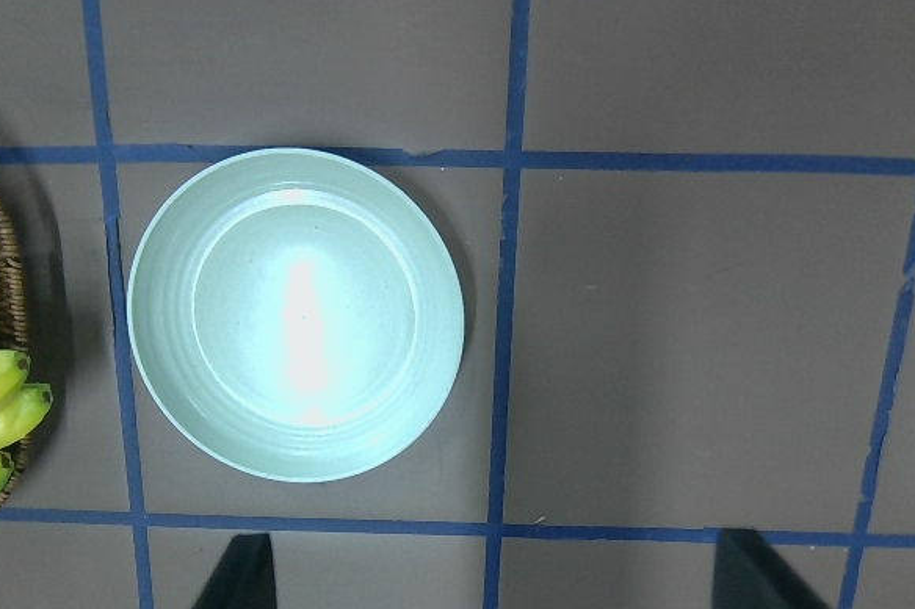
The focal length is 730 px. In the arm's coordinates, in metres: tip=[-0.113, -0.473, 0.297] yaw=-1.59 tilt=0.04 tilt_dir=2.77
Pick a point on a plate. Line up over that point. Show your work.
Plate: pixel (296, 320)
Where the gripper would land: (476, 314)
Offset right in the picture ≈ -0.110 m
Offset up in the picture ≈ -0.002 m
Picture right, in the arm's axes = (cos(yaw), sin(yaw)) = (cos(-1.59), sin(-1.59)) = (-0.019, -1.000)
Picture up, in the arm's axes = (-sin(yaw), cos(yaw)) = (1.000, -0.019)
Move = offset right × picture right + offset up × picture up = -0.110 × (-0.019, -1.000) + (-0.002) × (1.000, -0.019) = (0.000, 0.110) m
Goal = tip + move = (-0.113, -0.473) + (0.000, 0.110) = (-0.113, -0.363) m
Length of the move = √(0.000² + 0.110²) = 0.110 m
Lined up already (within 0.02 m)? 0.110 ≥ 0.02, so no
